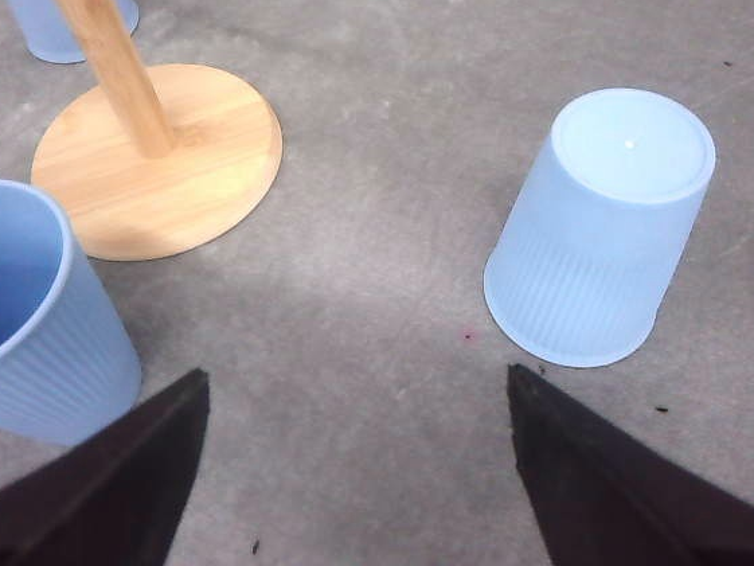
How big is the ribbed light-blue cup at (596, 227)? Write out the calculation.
Actual size ~ 12.7 cm
Edge pixels: (544, 358), (650, 93)
Apparent size = sqrt((650 - 544)**2 + (358 - 93)**2) = 285 px
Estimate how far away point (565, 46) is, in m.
0.42
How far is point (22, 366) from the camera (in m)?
0.20
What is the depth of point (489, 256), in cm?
32.3
